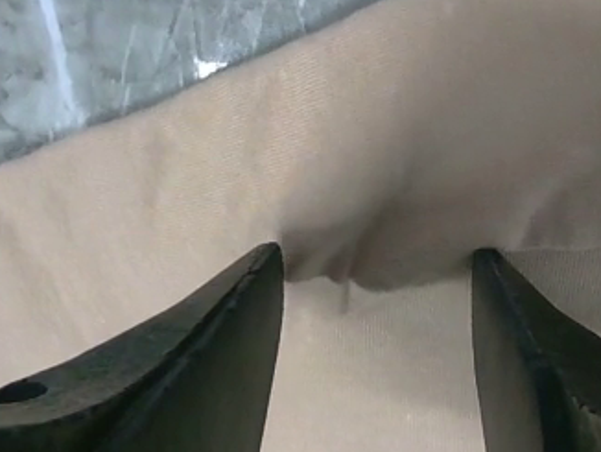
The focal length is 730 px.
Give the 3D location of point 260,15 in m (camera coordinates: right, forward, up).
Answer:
(-0.008, 0.145, 0.042)

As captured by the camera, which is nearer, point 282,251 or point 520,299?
point 520,299

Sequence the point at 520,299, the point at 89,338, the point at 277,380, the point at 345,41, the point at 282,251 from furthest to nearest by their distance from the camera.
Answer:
the point at 89,338, the point at 277,380, the point at 282,251, the point at 345,41, the point at 520,299

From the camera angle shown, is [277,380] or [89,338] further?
[89,338]

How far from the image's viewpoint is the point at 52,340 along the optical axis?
0.226 metres

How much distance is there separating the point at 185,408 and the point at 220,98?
0.276 ft

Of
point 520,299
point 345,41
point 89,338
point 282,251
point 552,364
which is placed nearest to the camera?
point 552,364

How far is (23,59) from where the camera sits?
0.176 meters

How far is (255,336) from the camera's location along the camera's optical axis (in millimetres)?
126

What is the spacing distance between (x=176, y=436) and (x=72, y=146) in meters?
0.115

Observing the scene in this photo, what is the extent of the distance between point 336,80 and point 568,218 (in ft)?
0.173

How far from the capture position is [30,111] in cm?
18.4

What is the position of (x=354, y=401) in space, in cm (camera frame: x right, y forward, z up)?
(1.4, 18.9, -4.5)

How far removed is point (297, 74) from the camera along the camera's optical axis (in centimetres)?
14.5

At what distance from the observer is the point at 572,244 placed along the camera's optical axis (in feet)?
0.454

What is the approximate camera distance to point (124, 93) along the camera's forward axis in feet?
0.554

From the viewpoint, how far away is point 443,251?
0.151m

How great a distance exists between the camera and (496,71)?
0.413 ft

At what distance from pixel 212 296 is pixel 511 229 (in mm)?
61

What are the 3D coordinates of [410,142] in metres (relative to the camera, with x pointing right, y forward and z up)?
(0.021, 0.138, 0.016)

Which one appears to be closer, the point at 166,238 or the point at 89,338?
the point at 166,238

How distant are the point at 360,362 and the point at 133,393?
107 millimetres

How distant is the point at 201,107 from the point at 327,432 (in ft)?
0.304
